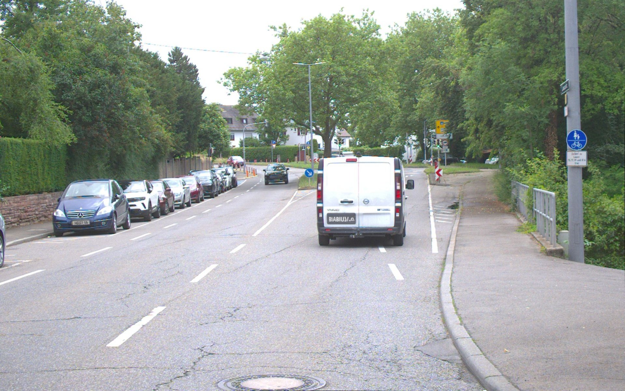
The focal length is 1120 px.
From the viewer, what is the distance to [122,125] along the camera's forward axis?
150 feet

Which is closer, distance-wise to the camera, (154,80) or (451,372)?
(451,372)

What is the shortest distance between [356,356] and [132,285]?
20.9 ft

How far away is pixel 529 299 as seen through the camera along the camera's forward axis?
513 inches

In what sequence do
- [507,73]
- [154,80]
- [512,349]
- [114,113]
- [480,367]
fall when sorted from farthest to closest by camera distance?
[154,80], [114,113], [507,73], [512,349], [480,367]

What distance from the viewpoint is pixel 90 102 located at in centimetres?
4238

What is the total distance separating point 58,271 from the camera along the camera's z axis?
17893 millimetres

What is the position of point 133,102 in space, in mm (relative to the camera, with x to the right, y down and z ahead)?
(-7163, -3553, 45071)

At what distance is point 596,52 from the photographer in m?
42.1

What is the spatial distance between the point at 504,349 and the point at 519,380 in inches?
60.8

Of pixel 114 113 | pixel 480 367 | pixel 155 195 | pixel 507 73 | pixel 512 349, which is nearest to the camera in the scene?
pixel 480 367

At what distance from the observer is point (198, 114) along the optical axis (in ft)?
255

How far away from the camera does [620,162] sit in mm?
42804

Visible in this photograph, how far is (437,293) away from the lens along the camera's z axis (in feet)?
47.8

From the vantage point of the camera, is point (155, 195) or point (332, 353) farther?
point (155, 195)

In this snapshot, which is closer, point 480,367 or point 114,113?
point 480,367

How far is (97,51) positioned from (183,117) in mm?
22834

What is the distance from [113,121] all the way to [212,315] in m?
32.2

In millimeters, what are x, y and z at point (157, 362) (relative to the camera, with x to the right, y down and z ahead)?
(-1196, 1322, 8693)

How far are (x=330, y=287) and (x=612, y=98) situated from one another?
2366cm

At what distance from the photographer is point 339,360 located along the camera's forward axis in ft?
29.4

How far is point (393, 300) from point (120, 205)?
19.6m

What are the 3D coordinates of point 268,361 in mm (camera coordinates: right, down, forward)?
(-330, 1338, 8847)
